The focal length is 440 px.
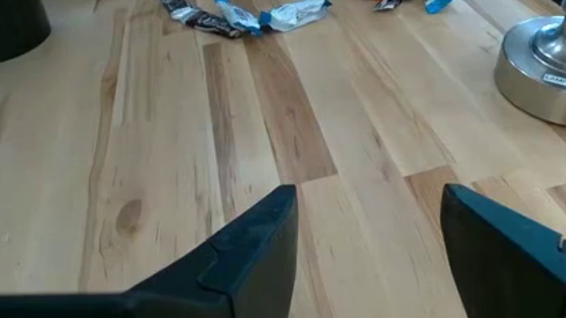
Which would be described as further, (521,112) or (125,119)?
(125,119)

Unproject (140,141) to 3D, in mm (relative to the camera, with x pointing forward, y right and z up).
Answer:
(387, -119, 16)

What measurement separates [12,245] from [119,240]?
0.074m

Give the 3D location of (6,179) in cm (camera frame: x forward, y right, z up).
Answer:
(37.6, -21.8, -1.5)

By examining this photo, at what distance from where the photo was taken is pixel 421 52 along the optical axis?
43.2cm

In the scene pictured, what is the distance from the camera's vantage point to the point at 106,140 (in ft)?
1.294

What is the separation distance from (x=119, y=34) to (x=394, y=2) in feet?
1.070

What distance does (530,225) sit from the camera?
0.076 metres

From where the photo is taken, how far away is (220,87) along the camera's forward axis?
1.408ft

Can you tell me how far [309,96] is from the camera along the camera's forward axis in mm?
402

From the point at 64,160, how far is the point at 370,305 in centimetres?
27.5

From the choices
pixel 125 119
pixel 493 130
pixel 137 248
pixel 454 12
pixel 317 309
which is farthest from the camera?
pixel 454 12

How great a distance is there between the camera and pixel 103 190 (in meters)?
0.353

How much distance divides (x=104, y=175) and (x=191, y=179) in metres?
0.071

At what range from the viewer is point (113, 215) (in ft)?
1.092

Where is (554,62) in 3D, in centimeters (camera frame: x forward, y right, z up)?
(33.3, 22.4, 7.9)

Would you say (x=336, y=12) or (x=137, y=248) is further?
(x=336, y=12)

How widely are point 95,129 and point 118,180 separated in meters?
0.076

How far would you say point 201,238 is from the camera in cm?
30.8

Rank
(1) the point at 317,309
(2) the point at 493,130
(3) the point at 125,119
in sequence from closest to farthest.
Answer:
(1) the point at 317,309 < (2) the point at 493,130 < (3) the point at 125,119

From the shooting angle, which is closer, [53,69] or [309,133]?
[309,133]

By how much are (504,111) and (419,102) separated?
7.3 cm

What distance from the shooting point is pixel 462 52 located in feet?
1.389
